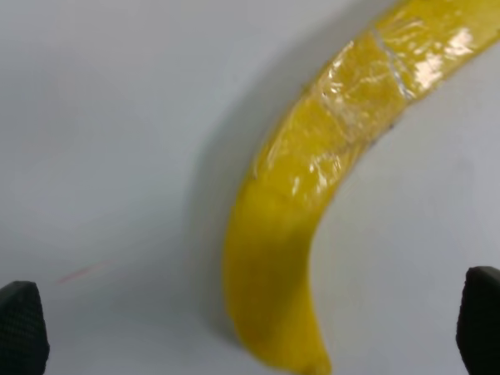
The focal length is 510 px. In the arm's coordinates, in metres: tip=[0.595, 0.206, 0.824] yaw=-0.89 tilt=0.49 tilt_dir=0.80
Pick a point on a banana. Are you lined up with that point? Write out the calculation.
Banana: pixel (300, 235)
Going straight down, the gripper lands at: (258, 286)
Offset right in the image ≈ 0.015 m
Offset up in the image ≈ 0.017 m
Image right, in the arm's axes = (cos(yaw), sin(yaw)) = (cos(-0.89), sin(-0.89)) = (0.629, -0.777)
Image up, in the arm's axes = (-sin(yaw), cos(yaw)) = (0.777, 0.629)
Move = offset right * image right + offset up * image up = 0.015 * (0.629, -0.777) + 0.017 * (0.777, 0.629) = (0.023, -0.001) m
Target = tip + move = (0.595, 0.206) + (0.023, -0.001) = (0.618, 0.205) m
Distance to move = sqrt(0.023^2 + (-0.001)^2) = 0.023 m
Lined up (within 0.02 m)? 0.023 >= 0.02, so no
